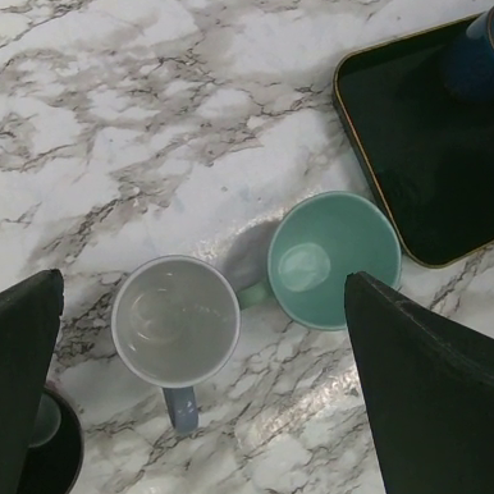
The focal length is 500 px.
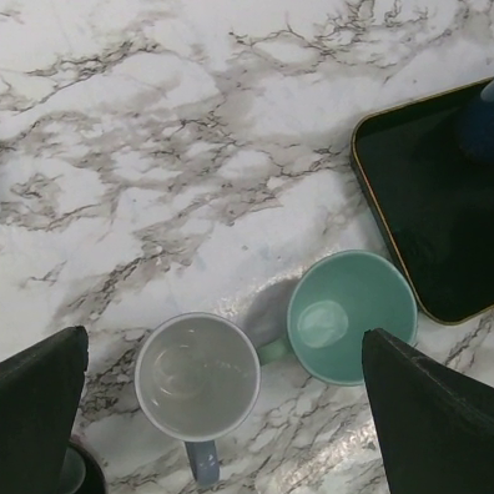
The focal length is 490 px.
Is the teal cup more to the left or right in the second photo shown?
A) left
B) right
B) right
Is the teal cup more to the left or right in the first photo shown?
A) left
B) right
B) right
